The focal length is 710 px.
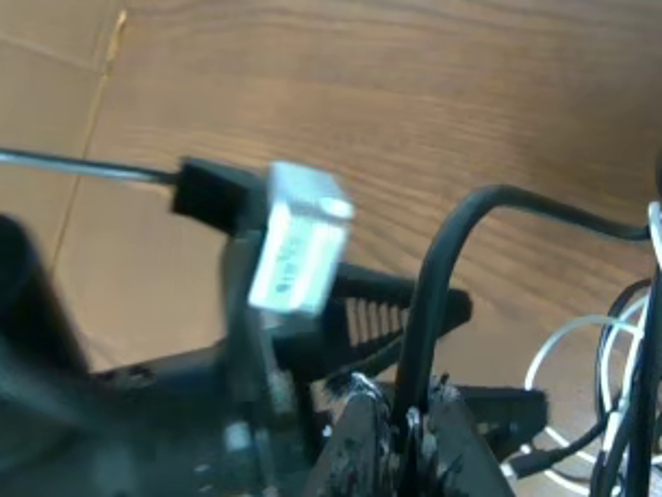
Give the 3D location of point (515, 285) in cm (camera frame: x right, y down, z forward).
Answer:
(12.0, 2.4, 45.1)

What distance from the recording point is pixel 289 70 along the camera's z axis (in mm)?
662

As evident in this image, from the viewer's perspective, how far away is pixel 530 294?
0.44m

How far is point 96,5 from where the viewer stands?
0.92 meters

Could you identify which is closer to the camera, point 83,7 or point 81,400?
point 81,400

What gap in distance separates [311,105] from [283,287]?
424 mm

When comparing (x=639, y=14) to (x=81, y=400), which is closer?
(x=81, y=400)

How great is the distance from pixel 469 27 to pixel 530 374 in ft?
0.84

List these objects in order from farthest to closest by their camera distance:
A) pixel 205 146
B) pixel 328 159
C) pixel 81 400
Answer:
pixel 205 146 → pixel 328 159 → pixel 81 400

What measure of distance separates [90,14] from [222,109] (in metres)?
0.31

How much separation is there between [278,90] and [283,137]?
0.171 ft

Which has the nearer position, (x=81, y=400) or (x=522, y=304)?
(x=81, y=400)

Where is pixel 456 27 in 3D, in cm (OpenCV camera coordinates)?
(9.6, -16.8, 51.9)

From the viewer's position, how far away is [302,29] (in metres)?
0.66

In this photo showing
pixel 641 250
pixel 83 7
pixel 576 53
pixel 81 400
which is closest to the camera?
pixel 81 400

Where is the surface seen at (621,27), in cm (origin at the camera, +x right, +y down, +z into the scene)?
(18.4, -13.9, 42.0)

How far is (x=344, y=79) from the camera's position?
60.5cm

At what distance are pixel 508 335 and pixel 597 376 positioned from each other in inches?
2.58

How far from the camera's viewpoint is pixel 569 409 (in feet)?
1.35

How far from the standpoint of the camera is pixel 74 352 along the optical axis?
0.787 feet

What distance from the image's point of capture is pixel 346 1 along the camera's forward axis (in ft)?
2.03

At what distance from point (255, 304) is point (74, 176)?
79.5 cm

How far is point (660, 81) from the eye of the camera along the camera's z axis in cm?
39.7
